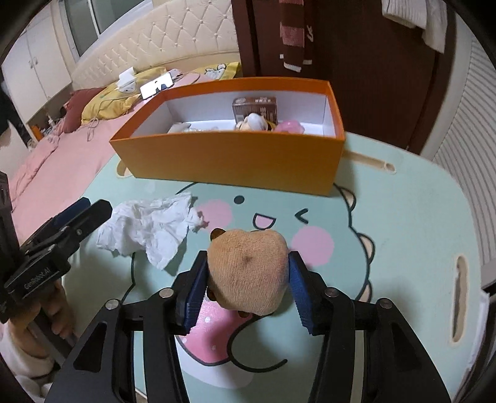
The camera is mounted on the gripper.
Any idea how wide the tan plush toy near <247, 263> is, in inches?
1.7
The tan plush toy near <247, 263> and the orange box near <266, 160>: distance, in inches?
3.6
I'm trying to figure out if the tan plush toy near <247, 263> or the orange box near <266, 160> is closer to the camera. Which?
tan plush toy
